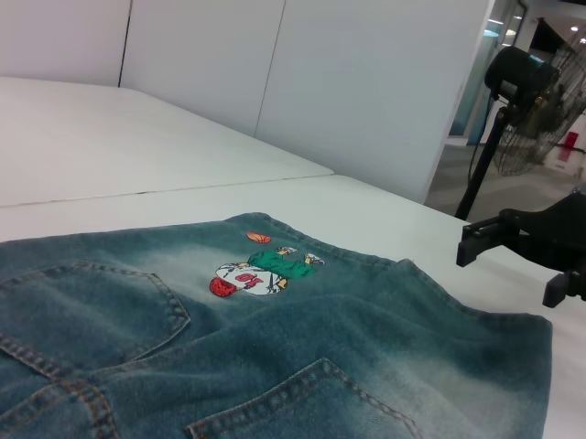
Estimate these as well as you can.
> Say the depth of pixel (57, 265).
around 41.9cm
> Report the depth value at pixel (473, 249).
around 52.0cm
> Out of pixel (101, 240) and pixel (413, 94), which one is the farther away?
pixel (413, 94)
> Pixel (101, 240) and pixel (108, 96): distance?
around 80.5cm
